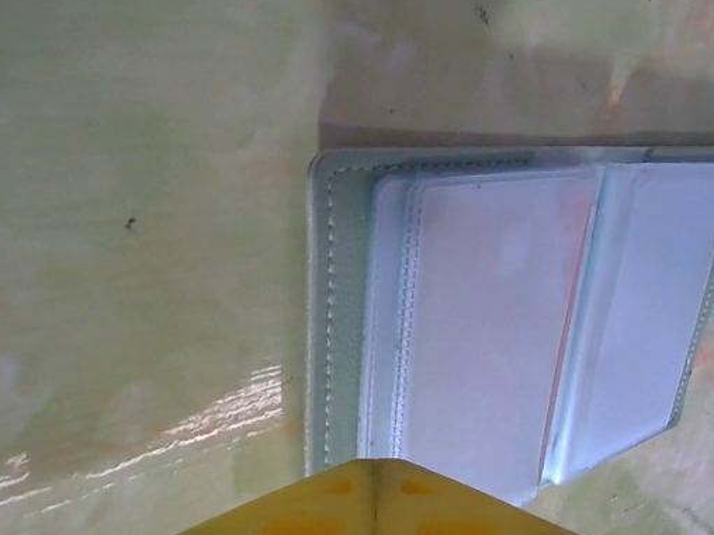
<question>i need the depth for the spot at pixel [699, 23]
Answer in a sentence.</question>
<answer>It's roughly 15.1 cm from the lens.</answer>
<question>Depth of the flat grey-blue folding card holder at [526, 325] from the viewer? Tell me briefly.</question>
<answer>Around 13.1 cm.</answer>
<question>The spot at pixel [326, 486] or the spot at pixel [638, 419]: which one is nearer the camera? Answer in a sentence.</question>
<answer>The spot at pixel [326, 486] is closer to the camera.</answer>
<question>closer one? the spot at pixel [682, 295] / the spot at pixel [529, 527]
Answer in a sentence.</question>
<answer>The spot at pixel [529, 527] is the nearer one.</answer>
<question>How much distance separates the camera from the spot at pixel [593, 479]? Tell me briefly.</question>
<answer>Roughly 19.4 cm from the viewpoint.</answer>
